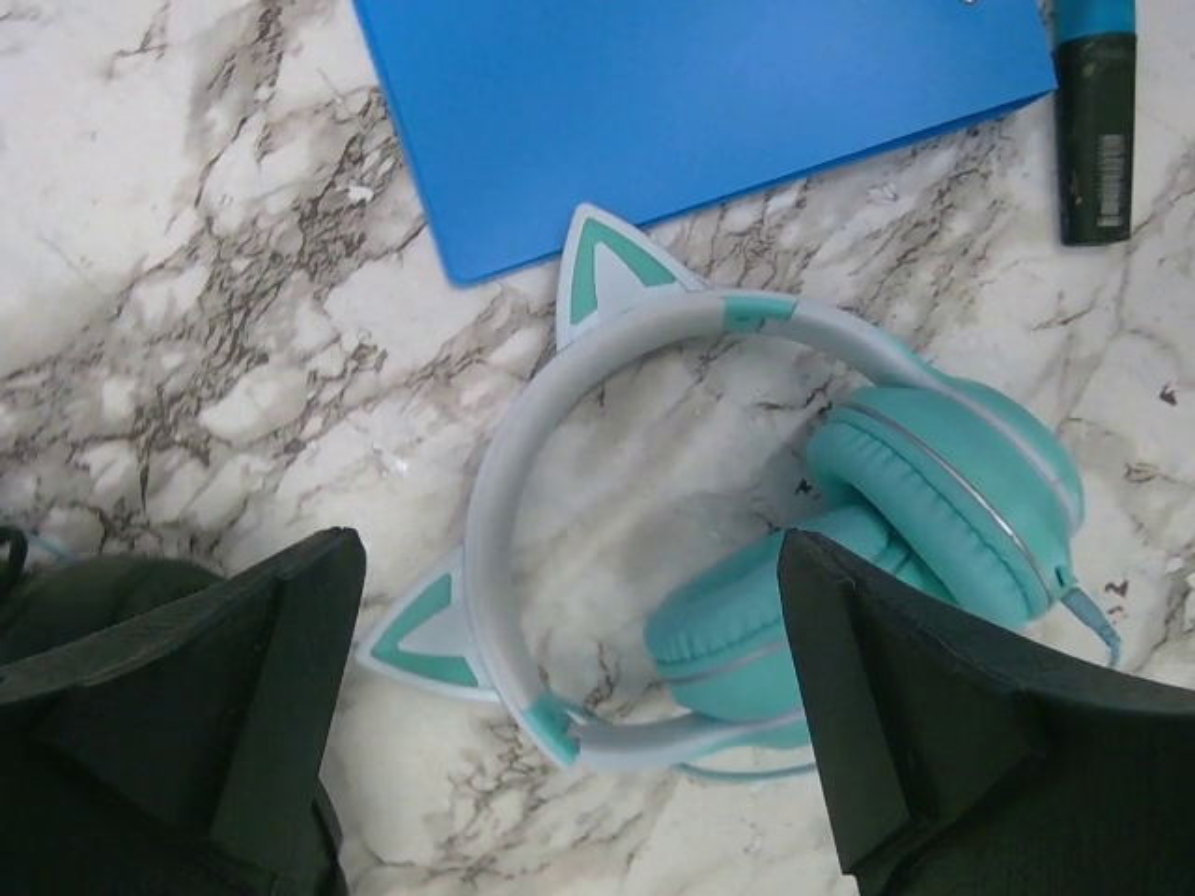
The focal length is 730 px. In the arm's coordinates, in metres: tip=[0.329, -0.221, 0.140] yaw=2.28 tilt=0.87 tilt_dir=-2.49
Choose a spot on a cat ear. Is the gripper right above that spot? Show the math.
Cat ear: pixel (611, 269)
Spot straight below the gripper: (561, 506)
Error right in the image ≈ 0.017 m
Error up in the image ≈ 0.081 m
Image right, in the arm's axes = (cos(yaw), sin(yaw)) = (cos(2.28), sin(2.28)) = (-0.651, 0.759)
Image up, in the arm's axes = (-sin(yaw), cos(yaw)) = (-0.759, -0.651)
Move = error right × image right + error up × image up = 0.017 × (-0.651, 0.759) + 0.081 × (-0.759, -0.651) = (-0.073, -0.040) m
New position = tip + move = (0.329, -0.221) + (-0.073, -0.040) = (0.256, -0.261) m
Length of the move = √((-0.073)² + (-0.040)²) = 0.083 m
Lined up (within 0.02 m)? 0.083 ≥ 0.02, so no
